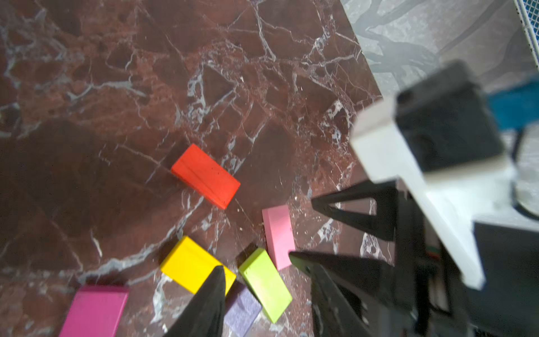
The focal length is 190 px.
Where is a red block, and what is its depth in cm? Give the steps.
Location: (195, 167)
Endpoints: (180, 156), (233, 196)
Apparent size = sqrt((233 - 180)^2 + (196 - 156)^2) = 66 px
True size ≈ 5.9 cm
Distance from the camera = focal length * true size / apparent size = 190 * 5.9 / 66 = 17.0 cm
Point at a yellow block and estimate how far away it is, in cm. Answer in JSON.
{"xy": [189, 263], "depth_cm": 15.8}
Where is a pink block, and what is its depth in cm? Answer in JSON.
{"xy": [276, 215], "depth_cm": 21.6}
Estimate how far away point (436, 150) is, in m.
0.074
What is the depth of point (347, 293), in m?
0.136
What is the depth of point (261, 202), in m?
0.220
